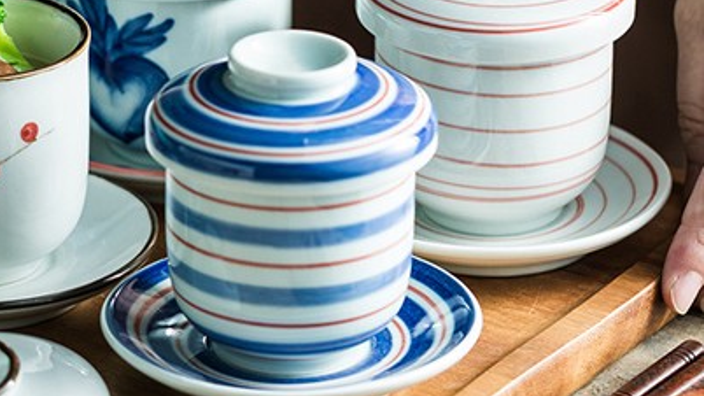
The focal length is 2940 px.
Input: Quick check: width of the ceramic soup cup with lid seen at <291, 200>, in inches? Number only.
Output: 2.8
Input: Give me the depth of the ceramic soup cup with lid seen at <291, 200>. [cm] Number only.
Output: 84.6
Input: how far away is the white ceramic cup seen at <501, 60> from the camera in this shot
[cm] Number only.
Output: 93.3
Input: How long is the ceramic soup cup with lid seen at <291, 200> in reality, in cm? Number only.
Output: 10.2
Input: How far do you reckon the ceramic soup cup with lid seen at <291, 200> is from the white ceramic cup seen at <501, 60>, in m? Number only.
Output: 0.122
